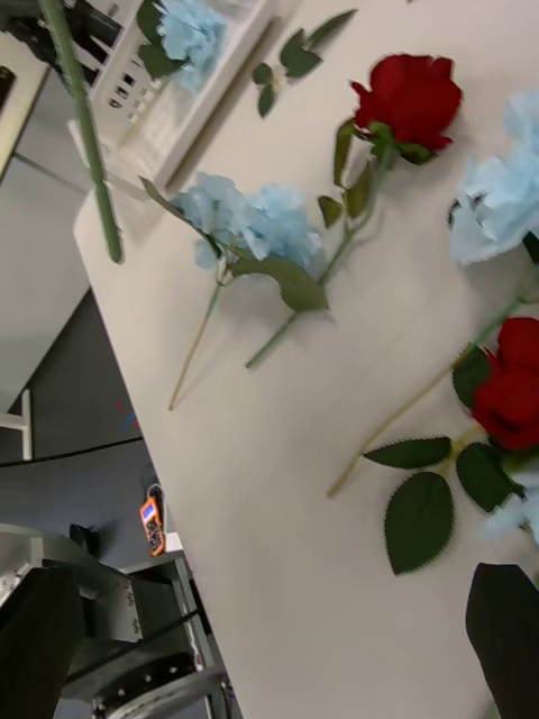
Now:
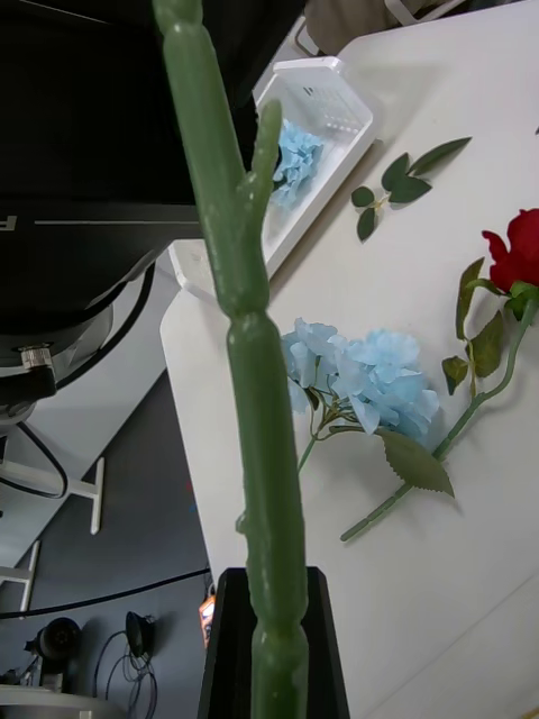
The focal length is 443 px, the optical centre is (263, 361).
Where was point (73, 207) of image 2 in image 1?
out of view
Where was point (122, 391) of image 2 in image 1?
[41, 318]
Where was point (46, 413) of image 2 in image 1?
out of view
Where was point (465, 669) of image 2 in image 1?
[334, 429]
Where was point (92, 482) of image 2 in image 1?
[19, 414]
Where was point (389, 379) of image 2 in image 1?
[276, 217]
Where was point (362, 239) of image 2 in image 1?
[262, 116]
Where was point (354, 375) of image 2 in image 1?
[245, 210]
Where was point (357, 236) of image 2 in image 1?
[258, 113]
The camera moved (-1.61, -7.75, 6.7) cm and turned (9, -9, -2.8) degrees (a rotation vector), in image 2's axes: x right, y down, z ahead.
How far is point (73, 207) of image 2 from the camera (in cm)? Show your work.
Same point in image 1: out of view, so can't triangulate
Estimated depth ≈ 9.5 cm
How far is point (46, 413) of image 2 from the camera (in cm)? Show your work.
Same point in image 1: out of view, so can't triangulate
Estimated depth ≈ 306.2 cm
